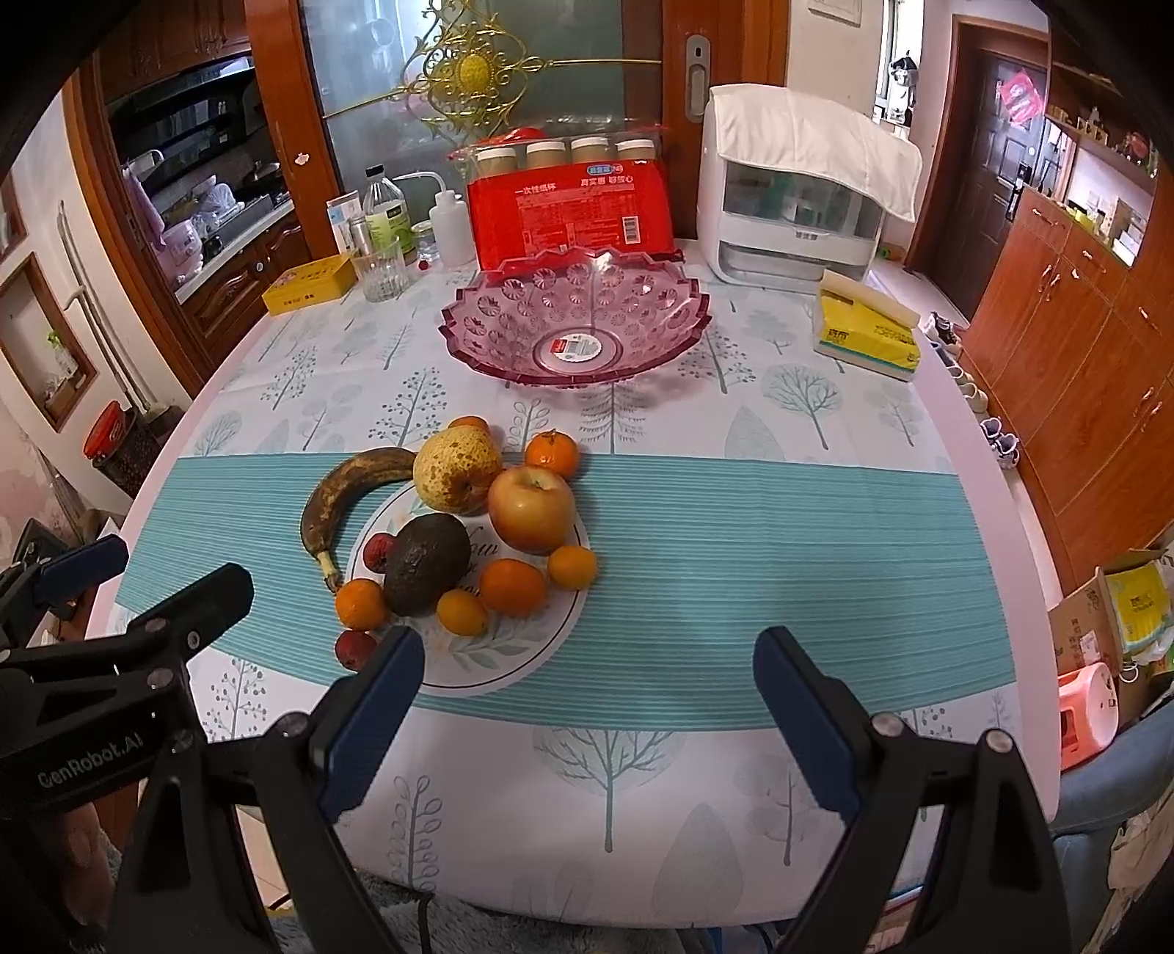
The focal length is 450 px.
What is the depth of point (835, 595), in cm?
31.0
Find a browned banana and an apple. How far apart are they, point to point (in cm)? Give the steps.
Browned banana: at (343, 496), depth ≈ 36.0 cm
Apple: at (530, 508), depth ≈ 30.4 cm
Difference across the image ≈ 18.1 cm
Depth difference = 36.0 - 30.4 = 5.6 cm
Total distance = √(difference across the image² + depth difference²) = √(18.1² + 5.6²) = 18.9 cm
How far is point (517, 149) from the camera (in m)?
0.47
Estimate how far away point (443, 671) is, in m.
0.29
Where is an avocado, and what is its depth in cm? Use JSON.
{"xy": [426, 563], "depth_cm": 29.4}
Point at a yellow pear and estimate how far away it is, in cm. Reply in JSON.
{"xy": [457, 468], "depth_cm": 32.2}
